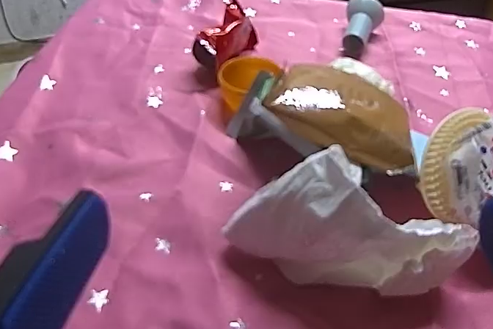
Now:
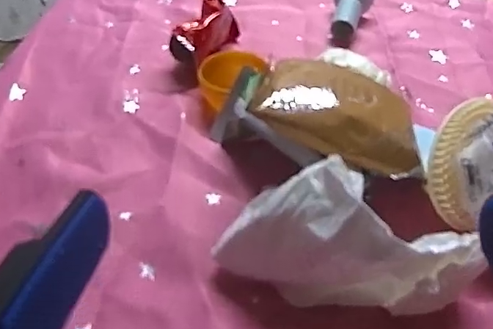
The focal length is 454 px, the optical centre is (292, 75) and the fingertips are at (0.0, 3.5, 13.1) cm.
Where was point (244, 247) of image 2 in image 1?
[252, 226]
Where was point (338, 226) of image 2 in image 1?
[335, 205]
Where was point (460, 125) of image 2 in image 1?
[452, 131]
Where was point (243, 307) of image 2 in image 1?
[248, 282]
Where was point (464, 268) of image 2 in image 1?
[447, 255]
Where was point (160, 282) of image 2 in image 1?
[174, 256]
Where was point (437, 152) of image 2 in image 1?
[430, 153]
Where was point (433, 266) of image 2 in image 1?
[418, 249]
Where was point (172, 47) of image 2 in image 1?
[194, 50]
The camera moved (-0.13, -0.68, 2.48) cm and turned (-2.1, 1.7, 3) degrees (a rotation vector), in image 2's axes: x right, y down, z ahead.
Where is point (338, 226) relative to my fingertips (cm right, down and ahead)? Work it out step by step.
Match in image 1: (335, 205)
Lens distortion: small
Without the rotation = (335, 205) rotated by (2.1, -1.7, -3) degrees = (327, 185)
Disparity in y = 185 - 226 = -41 px
Pixels from centre = 185 - 75 = 110 px
Depth = (focal length · move down - pixels from centre · move ahead) / disparity = (454 · (-0.68) - 110 · 2.48) / (-41) = (-308.72 - 272.8) / (-41) = -581.52 / (-41) = 14.2 cm
Right of the camera ≈ 1.5 cm
Down from the camera ≈ 4.9 cm
Offset = (right, down, depth) - fingertips = (1.5, 4.9, 14.2) - (0.0, 3.5, 13.1) = (1.5, 1.4, 1.1) cm
Between the fingers? maybe
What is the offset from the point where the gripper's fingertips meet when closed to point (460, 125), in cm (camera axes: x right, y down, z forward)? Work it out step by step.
Match in image 1: (452, 131)
Lens distortion: small
Without the rotation = (452, 131) rotated by (2.1, -1.7, -3) degrees = (439, 106)
Disparity in x = 439 - 460 = -21 px
Pixels from centre = 439 - 292 = 147 px
Depth = (focal length · move right - pixels from centre · move ahead) / disparity = (454 · (-0.13) - 147 · 2.48) / (-21) = (-59.02 - 364.56) / (-21) = -423.58 / (-21) = 20.2 cm
Right of the camera ≈ 7.9 cm
Down from the camera ≈ 2.4 cm
Offset = (right, down, depth) - fingertips = (7.9, 2.4, 20.2) - (0.0, 3.5, 13.1) = (7.9, -1.1, 7.1) cm
Between the fingers? no
